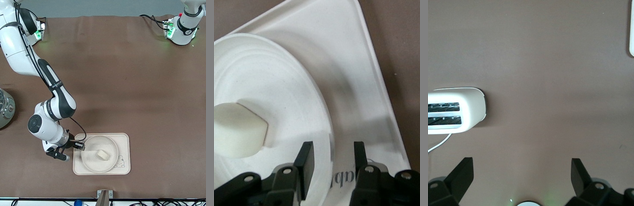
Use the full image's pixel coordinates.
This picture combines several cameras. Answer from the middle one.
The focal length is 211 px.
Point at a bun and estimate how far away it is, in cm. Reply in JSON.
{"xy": [234, 130], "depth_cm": 19.6}
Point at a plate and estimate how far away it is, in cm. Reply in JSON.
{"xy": [253, 70], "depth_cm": 22.3}
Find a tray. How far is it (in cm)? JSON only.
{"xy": [334, 32], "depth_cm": 18.4}
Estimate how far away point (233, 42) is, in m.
0.207
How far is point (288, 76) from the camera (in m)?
0.209
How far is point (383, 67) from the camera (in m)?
0.174
